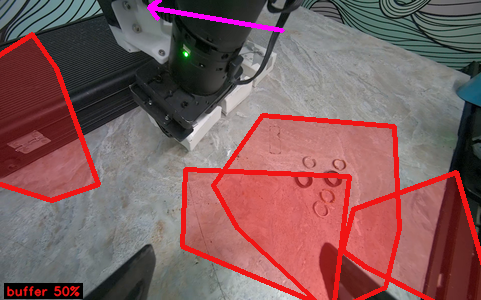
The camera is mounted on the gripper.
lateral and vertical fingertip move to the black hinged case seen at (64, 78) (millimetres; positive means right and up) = (-260, +68)
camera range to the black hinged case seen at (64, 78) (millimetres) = 254
